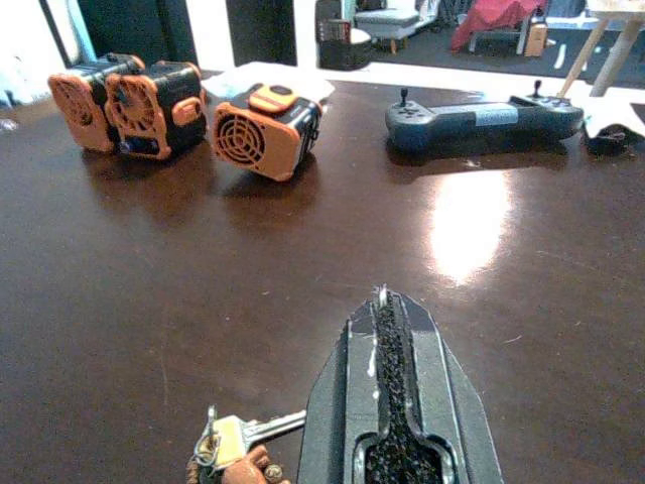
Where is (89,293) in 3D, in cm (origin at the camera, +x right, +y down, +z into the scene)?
(-15.8, 3.5, 27.3)

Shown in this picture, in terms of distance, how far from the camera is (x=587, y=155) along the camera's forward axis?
1.385ft

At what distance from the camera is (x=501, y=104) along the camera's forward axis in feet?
1.428

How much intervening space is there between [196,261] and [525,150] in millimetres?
355

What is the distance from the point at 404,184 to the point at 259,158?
0.139 meters

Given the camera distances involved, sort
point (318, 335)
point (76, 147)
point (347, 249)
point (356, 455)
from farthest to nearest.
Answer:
point (76, 147) → point (347, 249) → point (318, 335) → point (356, 455)

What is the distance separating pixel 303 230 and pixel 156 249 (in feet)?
0.375

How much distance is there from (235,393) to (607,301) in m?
0.223

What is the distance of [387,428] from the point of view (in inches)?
2.72

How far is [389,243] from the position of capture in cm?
30.9

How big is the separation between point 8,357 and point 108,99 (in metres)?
0.285

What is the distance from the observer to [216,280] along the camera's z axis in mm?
281

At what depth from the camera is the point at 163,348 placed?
23.2 cm

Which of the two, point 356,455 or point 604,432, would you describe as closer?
point 356,455

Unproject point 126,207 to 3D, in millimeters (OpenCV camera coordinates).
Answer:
(-182, -31, 372)

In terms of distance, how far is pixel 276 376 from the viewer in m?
0.214

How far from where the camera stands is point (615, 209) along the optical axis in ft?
1.100

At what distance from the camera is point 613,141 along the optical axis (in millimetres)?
437

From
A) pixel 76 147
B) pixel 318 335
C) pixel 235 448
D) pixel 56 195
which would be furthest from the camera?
pixel 76 147

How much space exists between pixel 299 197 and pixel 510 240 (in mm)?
179

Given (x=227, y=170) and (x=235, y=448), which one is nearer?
(x=235, y=448)

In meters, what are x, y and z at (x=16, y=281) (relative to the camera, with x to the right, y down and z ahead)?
(-0.217, 0.028, 0.286)

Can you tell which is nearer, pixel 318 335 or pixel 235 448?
pixel 235 448
